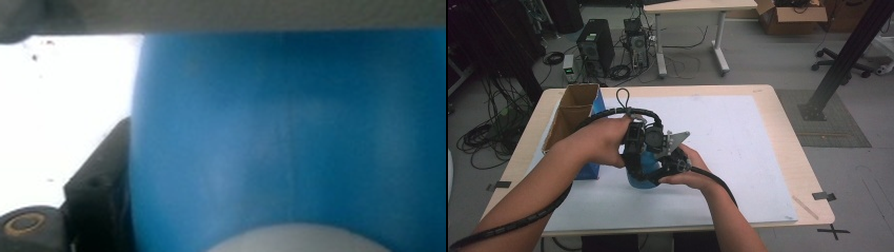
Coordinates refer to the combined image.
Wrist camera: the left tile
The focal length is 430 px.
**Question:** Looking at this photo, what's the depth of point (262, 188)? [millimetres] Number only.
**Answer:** 64

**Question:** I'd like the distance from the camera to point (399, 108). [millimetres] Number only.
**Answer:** 63

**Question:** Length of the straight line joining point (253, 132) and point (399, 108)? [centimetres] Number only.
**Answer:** 2.3

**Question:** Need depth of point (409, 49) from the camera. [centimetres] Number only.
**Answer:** 6.5

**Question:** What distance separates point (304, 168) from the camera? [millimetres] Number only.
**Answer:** 63

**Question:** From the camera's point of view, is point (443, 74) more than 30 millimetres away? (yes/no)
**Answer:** Yes

